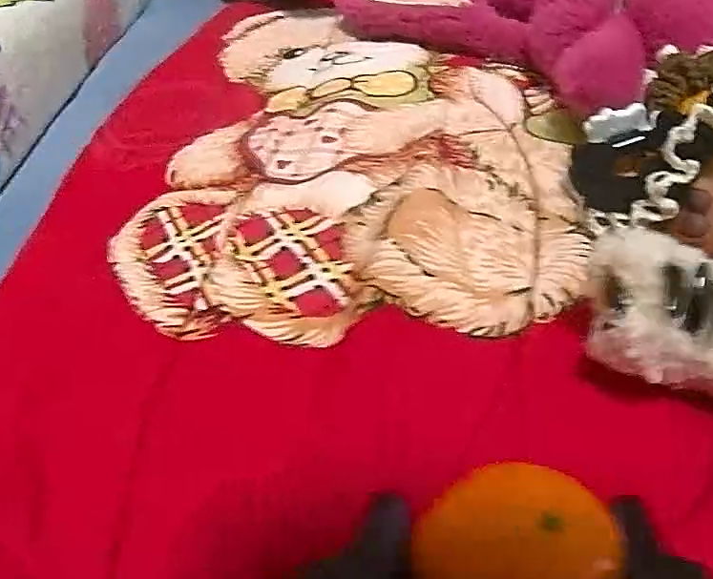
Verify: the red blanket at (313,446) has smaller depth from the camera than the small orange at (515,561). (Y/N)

N

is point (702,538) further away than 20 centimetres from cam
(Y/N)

N

